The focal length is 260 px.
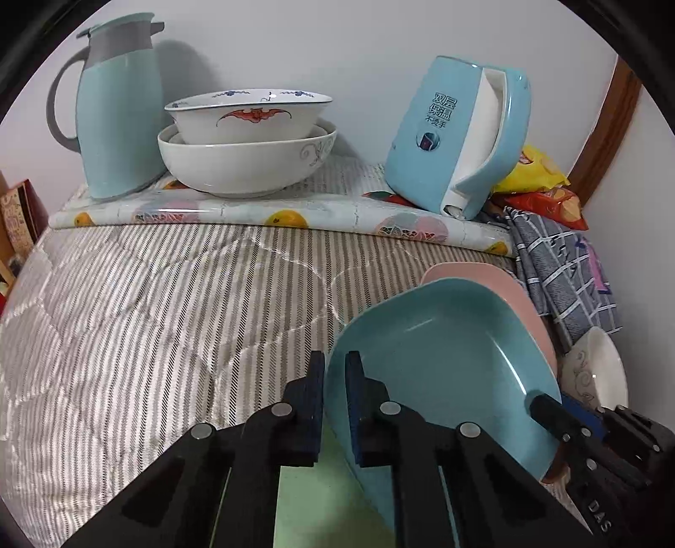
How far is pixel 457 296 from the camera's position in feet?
0.508

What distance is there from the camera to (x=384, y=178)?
13.26 inches

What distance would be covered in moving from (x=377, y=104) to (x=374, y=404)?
0.389 meters

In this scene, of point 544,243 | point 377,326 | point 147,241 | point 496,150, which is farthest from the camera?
point 544,243

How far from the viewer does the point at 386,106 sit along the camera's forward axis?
306mm

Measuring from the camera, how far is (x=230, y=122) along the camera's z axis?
0.164 meters

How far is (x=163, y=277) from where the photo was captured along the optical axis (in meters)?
0.183

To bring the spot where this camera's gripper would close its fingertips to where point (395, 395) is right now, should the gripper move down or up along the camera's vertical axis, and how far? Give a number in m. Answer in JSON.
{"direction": "down", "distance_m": 0.024}

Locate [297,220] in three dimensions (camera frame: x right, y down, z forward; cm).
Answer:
(-3.2, -6.5, 22.6)

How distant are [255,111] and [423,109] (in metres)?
0.186

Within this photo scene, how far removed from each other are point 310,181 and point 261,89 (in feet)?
0.526

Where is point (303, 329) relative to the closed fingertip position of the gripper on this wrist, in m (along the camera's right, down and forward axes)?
(-0.021, -0.009, 0.053)

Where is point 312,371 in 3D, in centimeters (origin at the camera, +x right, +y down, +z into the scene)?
(-0.8, 3.2, 10.1)

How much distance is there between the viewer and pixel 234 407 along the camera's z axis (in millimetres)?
142

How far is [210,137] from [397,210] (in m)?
0.187

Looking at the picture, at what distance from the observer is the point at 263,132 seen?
180mm

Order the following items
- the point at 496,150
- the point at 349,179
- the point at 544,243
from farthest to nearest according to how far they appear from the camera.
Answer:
the point at 349,179 > the point at 544,243 > the point at 496,150

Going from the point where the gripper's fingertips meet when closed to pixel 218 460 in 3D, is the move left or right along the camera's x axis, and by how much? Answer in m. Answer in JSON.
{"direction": "left", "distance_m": 0.033}

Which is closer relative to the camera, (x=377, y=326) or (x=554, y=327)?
(x=377, y=326)

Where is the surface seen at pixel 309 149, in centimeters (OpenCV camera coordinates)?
(-2.0, -12.3, 19.8)

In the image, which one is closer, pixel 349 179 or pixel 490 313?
pixel 490 313

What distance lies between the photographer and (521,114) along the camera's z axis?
14.2 cm

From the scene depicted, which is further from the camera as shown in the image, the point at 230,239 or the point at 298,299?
the point at 230,239

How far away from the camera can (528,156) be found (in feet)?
0.965

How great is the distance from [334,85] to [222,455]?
1.322 ft

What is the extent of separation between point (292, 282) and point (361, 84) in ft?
0.998

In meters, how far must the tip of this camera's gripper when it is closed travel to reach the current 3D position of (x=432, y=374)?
0.065
